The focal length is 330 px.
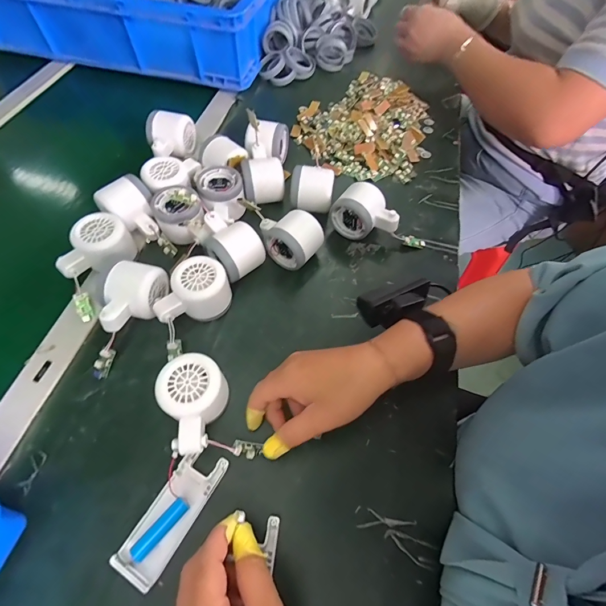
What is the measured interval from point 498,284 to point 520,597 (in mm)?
238

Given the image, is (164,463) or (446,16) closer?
(164,463)

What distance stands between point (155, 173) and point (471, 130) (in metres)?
0.645

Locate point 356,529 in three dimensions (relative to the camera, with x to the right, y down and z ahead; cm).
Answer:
(4.6, 19.7, 28.9)

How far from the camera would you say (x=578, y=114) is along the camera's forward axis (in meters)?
0.484

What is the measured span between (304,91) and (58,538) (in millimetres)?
711

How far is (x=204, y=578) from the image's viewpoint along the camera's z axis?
216 mm

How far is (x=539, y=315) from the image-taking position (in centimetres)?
27.8

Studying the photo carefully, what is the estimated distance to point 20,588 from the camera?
0.848ft

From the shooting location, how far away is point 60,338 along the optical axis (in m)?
0.363

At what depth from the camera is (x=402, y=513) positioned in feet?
0.964

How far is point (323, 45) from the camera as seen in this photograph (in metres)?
0.621

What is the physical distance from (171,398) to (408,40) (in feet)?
2.254

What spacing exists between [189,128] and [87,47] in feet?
1.062

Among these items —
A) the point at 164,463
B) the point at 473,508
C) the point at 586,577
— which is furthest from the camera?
the point at 164,463

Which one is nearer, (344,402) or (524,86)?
(344,402)

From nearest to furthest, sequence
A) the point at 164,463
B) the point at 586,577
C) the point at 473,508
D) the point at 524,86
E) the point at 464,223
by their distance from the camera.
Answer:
1. the point at 586,577
2. the point at 473,508
3. the point at 164,463
4. the point at 524,86
5. the point at 464,223

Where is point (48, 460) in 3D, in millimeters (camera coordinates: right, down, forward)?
(-236, 146, 307)

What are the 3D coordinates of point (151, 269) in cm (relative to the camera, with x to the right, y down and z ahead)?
(-16.8, -3.7, 36.8)

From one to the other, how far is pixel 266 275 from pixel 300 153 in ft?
0.796

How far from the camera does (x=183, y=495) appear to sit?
0.293 meters

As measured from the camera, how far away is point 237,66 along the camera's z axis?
570 millimetres
